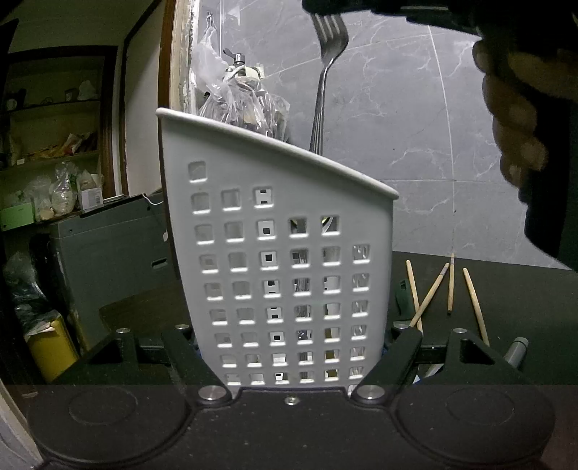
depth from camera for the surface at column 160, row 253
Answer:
about 103.4 centimeters
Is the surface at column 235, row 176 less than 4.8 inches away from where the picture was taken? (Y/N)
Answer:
Y
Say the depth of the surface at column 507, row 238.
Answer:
about 37.5 centimeters
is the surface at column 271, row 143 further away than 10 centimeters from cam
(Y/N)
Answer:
N
